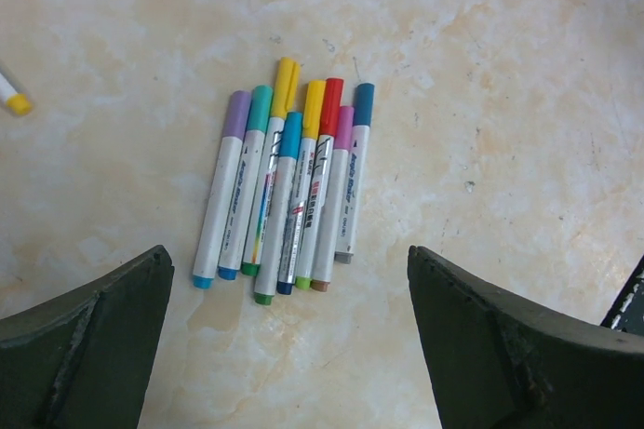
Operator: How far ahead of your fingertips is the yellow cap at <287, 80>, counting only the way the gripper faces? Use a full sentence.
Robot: The remaining forward travel before the fingers are even with the yellow cap at <287, 80> is 15 cm.
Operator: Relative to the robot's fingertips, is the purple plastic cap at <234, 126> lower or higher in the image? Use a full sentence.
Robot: In the image, the purple plastic cap at <234, 126> appears higher than the robot's fingertips.
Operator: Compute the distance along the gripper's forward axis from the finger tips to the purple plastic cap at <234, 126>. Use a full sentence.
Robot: Along the tool axis, the purple plastic cap at <234, 126> sits beyond the tool tip by 12 cm.
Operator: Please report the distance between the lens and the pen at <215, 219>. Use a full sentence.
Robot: The scene depth at the pen at <215, 219> is 24 cm.
